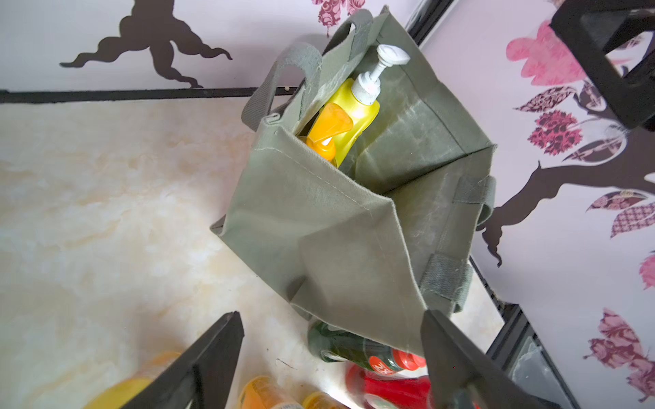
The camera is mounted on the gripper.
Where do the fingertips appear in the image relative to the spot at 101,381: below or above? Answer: above
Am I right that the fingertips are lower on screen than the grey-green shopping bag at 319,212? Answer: yes
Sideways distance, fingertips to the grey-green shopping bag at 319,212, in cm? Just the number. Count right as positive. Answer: -0.9
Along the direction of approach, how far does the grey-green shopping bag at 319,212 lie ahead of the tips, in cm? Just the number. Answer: 11.2
